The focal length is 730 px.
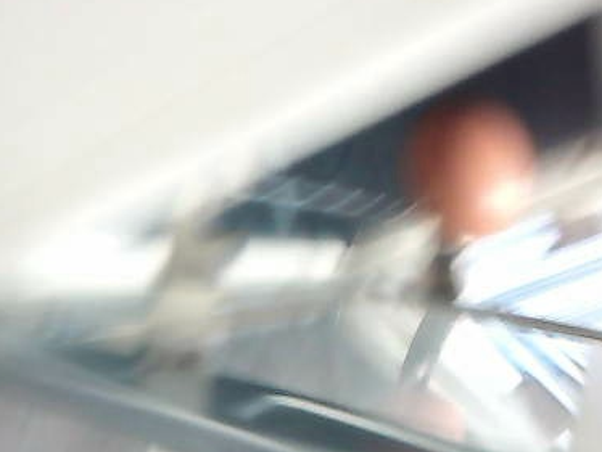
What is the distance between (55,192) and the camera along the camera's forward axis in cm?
11.2

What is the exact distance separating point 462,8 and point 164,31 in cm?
4.0

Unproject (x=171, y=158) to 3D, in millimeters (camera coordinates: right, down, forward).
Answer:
(-19, -10, 106)

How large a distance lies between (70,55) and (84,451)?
0.167 metres

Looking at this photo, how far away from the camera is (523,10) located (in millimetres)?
93

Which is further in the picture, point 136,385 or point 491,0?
point 136,385

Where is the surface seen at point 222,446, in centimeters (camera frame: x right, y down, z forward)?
(-1.1, 3.3, 10.5)

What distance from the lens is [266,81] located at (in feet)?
0.331

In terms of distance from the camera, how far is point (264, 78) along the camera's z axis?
0.101 m

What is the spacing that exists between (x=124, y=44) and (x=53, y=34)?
0.039 ft

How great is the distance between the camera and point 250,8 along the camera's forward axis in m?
0.100

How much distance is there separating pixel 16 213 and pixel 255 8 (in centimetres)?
5.0

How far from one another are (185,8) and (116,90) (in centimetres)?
1.6

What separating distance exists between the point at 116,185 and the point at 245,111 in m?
0.023

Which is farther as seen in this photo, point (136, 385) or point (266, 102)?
point (136, 385)

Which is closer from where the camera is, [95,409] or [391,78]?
[391,78]

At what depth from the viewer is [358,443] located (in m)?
0.107

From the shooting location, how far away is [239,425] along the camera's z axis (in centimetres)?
10.7

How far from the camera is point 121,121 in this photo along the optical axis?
0.354 feet

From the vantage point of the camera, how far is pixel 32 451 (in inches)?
8.49

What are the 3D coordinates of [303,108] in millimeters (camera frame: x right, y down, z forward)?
(0, -16, 100)
